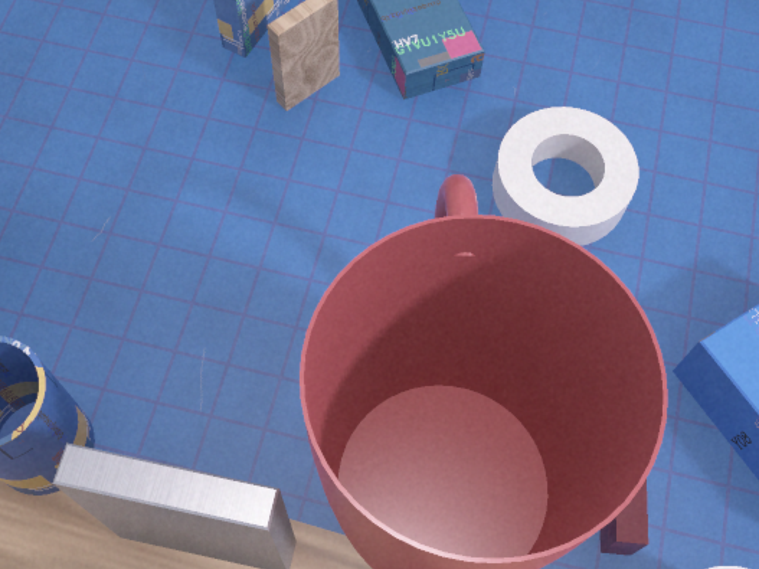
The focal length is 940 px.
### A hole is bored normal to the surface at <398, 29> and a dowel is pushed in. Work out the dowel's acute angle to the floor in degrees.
90

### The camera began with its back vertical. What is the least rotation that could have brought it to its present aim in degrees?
65

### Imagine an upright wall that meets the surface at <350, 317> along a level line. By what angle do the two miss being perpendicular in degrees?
88

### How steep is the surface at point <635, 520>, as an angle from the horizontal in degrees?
0

